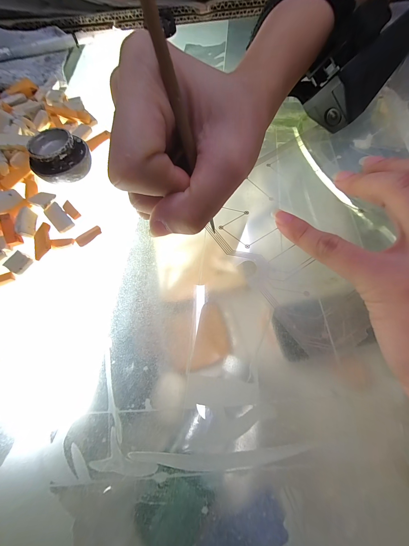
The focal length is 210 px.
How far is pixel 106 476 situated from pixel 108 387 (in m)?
0.031

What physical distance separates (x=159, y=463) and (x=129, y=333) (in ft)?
0.176

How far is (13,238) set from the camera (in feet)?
0.395

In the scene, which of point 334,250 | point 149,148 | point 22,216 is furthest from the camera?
point 22,216

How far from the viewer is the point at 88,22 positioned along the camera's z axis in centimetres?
23.4

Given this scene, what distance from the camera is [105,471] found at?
8.2 cm

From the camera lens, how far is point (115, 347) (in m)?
0.102

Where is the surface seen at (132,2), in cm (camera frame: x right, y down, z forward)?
(-7.7, -29.0, 22.6)

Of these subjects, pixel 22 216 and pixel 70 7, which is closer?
pixel 22 216

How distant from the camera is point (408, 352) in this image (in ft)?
0.230

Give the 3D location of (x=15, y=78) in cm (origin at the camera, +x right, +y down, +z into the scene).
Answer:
(-16.8, -17.2, 18.6)

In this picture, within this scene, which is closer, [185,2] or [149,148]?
[149,148]

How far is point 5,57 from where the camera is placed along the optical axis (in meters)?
0.210

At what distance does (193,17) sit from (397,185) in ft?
0.992

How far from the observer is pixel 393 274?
79 millimetres

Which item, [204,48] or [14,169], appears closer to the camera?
[14,169]

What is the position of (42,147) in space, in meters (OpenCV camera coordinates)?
(-0.107, -0.083, 0.139)

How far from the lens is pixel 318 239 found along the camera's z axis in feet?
0.334

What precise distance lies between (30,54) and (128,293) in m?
0.293

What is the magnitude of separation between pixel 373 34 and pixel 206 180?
14.4cm

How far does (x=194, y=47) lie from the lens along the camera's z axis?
22.0 centimetres

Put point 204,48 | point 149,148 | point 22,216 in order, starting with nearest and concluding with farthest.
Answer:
point 149,148, point 22,216, point 204,48

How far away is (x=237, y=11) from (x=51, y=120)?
23.7cm
